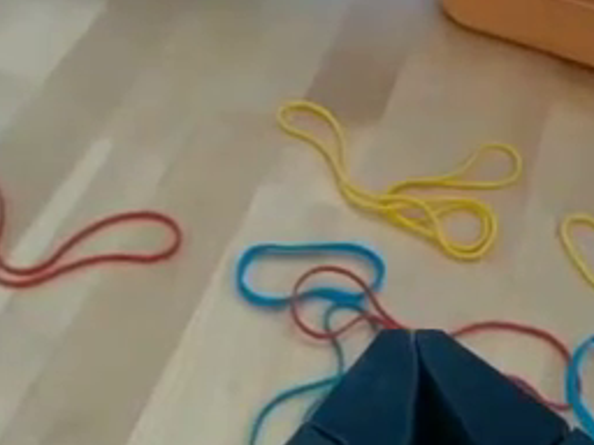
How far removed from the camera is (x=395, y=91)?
0.456 metres

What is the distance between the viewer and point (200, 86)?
1.451 feet

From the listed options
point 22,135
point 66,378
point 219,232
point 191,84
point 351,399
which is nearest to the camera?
point 351,399

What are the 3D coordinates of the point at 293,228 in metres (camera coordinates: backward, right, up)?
(-0.386, -0.002, -0.003)

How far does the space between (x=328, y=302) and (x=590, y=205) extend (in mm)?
165

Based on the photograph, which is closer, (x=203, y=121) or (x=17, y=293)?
(x=17, y=293)

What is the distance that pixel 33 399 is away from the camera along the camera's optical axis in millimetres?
319

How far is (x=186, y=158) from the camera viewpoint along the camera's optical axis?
40.9 centimetres

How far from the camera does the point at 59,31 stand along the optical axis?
1.510ft

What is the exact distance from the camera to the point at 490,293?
0.372 meters

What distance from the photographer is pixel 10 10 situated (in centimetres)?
46.8

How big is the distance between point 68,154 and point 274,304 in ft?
0.465

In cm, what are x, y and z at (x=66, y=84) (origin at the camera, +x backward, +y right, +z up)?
(-43.4, -13.1, 7.9)

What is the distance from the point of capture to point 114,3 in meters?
0.482

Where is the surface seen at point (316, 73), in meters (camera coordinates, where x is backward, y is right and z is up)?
(-0.460, 0.012, 0.091)

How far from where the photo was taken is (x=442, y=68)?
18.60 inches

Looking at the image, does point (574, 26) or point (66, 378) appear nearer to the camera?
point (66, 378)

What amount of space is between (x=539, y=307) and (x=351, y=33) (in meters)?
0.217

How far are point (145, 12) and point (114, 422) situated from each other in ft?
0.890

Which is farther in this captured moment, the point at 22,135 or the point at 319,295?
the point at 22,135

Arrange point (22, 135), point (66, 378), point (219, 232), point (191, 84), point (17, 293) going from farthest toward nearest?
point (191, 84), point (22, 135), point (219, 232), point (17, 293), point (66, 378)

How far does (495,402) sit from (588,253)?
34.1 cm

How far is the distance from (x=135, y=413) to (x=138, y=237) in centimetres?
9.3
